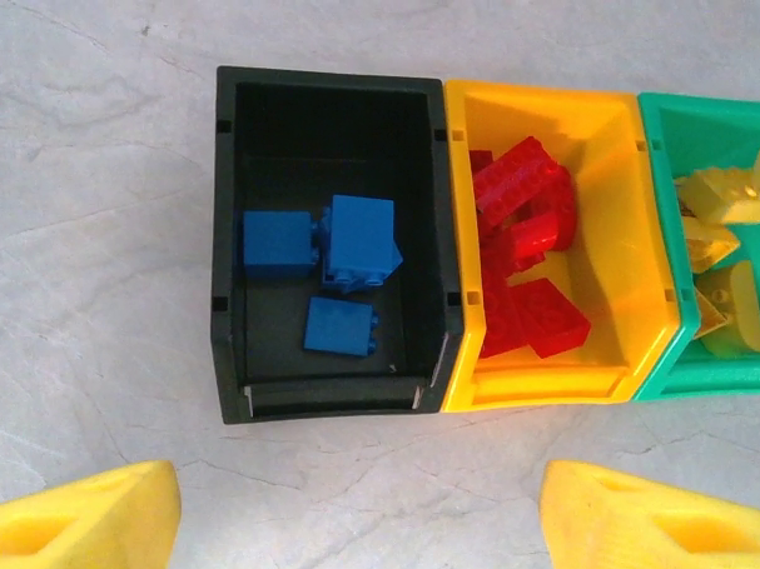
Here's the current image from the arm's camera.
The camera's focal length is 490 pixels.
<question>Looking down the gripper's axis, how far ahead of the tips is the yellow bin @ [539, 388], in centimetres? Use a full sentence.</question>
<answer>For the fingertips to be even with the yellow bin @ [539, 388], the arm must advance 16.3 cm.</answer>
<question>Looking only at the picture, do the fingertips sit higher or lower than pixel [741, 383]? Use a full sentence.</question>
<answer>In the picture, the fingertips appear lower than pixel [741, 383].</answer>
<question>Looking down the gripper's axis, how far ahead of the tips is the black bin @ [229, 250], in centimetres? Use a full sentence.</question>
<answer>For the fingertips to be even with the black bin @ [229, 250], the arm must advance 14.9 cm.</answer>
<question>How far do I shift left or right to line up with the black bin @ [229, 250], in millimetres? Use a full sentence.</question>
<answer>Measured left/right from the fingertips, the black bin @ [229, 250] sits 59 mm to the left.</answer>
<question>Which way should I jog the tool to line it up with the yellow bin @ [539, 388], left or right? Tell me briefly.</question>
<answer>The yellow bin @ [539, 388] is positioned to the gripper's right.</answer>
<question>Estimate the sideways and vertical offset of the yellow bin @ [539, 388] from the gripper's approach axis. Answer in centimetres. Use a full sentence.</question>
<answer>Move the gripper 10.5 cm to the right and 9.6 cm down.</answer>
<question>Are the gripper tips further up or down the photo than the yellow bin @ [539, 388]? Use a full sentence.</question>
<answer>In the photo, the gripper tips appear further down.</answer>
